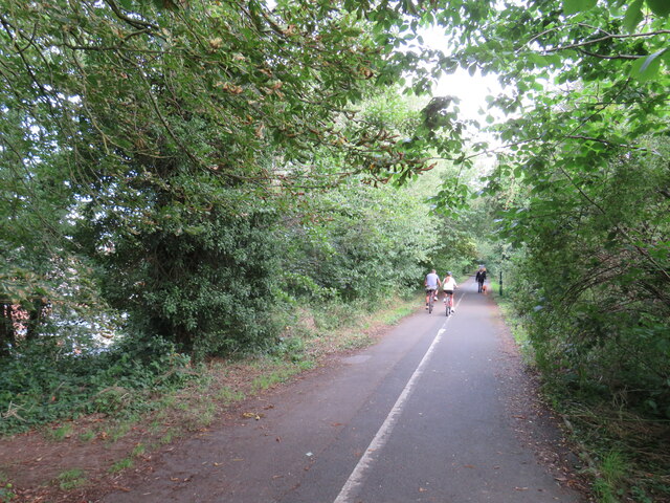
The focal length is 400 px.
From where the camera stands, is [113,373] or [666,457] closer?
[666,457]

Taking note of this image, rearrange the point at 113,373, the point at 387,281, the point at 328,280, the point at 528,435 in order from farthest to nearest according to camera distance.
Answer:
the point at 387,281 > the point at 328,280 > the point at 113,373 > the point at 528,435

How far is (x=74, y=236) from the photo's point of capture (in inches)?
290

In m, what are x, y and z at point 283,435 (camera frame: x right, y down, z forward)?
(-0.68, 2.41, 5.24)

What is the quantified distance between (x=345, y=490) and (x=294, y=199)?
4254mm

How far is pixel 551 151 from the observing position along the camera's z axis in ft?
17.3

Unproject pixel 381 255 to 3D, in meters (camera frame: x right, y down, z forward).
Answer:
(1.91, 0.15, 16.36)

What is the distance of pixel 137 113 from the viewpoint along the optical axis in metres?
4.84

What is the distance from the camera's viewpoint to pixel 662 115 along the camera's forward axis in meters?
5.09

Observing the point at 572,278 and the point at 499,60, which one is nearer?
the point at 499,60

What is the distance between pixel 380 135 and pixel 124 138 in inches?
135

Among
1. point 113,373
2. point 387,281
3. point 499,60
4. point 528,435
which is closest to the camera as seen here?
point 499,60

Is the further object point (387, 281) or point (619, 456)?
point (387, 281)

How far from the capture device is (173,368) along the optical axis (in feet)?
23.5

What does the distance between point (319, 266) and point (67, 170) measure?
8888 millimetres

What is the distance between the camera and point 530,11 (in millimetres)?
5004

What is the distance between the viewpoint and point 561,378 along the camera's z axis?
6.80m

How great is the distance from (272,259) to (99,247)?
3.33 metres

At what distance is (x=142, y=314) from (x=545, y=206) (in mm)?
7119

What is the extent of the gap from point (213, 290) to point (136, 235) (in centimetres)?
176

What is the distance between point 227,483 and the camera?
409 cm

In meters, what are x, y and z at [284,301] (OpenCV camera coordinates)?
(-1.33, 1.30, 10.41)

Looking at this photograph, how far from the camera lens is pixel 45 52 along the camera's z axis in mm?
5938
